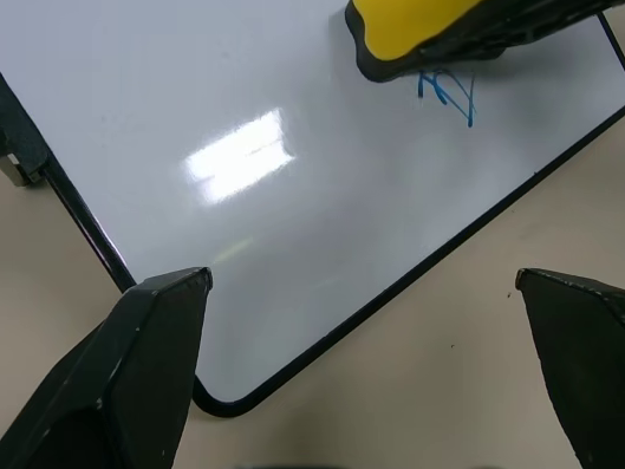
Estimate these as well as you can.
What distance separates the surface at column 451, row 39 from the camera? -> 174mm
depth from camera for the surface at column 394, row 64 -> 184mm
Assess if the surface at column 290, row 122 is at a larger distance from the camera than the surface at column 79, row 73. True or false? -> true
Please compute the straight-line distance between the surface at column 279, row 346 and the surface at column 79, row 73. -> 111mm
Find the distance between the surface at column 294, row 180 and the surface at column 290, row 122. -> 22mm
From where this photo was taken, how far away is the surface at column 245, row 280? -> 161mm
